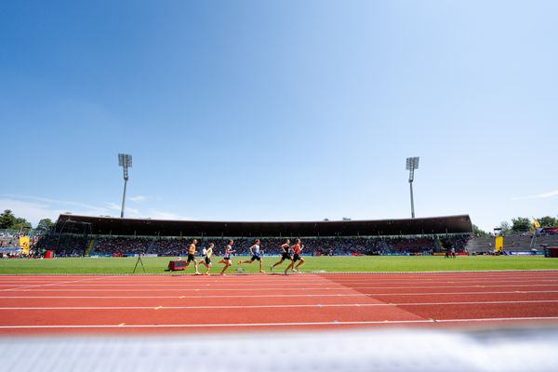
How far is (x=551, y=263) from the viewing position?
21422mm

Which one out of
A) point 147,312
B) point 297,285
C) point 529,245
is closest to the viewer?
point 147,312

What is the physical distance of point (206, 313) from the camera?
5.99m

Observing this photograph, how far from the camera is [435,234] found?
6016 centimetres

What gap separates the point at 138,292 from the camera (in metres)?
8.88

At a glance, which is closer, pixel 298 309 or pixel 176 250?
pixel 298 309

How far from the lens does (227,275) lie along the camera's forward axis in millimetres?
13781

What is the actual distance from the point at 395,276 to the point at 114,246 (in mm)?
57089

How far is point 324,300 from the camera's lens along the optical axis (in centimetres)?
729

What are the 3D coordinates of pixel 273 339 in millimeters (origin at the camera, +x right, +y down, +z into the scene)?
(-51, 1527, 2854)

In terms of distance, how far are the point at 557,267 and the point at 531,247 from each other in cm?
4271

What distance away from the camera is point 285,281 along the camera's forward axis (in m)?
11.6

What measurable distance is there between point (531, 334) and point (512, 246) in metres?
64.7

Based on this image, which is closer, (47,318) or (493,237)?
(47,318)

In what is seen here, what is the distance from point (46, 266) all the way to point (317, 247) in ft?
154

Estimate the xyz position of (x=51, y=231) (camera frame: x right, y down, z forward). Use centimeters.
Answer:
(-3850, 764, 4869)

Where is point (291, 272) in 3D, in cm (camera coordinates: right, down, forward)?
(66, 456, 1507)

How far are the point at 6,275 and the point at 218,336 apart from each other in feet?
55.6

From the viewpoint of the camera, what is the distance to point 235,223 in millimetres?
58094

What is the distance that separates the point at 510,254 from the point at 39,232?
7340 centimetres

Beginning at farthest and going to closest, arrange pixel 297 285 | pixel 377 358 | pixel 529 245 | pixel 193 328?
pixel 529 245 > pixel 297 285 > pixel 193 328 > pixel 377 358

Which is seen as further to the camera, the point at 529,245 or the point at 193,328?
the point at 529,245

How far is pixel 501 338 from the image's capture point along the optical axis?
2.93 meters
